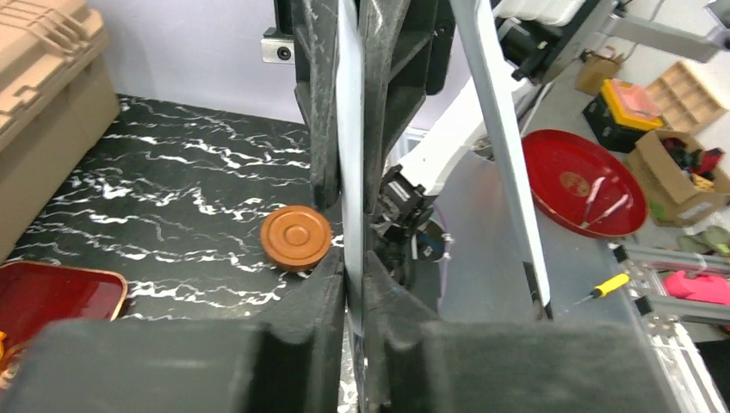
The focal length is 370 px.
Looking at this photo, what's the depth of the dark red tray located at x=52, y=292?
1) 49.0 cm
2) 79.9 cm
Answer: 1)
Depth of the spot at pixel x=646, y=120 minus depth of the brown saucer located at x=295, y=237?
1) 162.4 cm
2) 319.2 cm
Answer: 1)
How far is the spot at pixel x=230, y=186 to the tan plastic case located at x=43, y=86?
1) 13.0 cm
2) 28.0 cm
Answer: 2)
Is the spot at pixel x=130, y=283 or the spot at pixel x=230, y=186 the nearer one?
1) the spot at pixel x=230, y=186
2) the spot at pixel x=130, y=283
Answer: 2)
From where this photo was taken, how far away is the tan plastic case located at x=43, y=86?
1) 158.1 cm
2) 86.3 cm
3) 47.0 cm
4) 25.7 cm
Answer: 3)
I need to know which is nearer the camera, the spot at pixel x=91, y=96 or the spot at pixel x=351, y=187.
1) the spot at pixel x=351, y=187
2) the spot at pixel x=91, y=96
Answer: 1)
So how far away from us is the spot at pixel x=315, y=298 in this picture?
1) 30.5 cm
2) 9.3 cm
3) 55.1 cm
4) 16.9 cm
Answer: 2)
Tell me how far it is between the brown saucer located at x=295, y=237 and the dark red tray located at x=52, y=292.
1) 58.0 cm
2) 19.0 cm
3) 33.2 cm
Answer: 3)
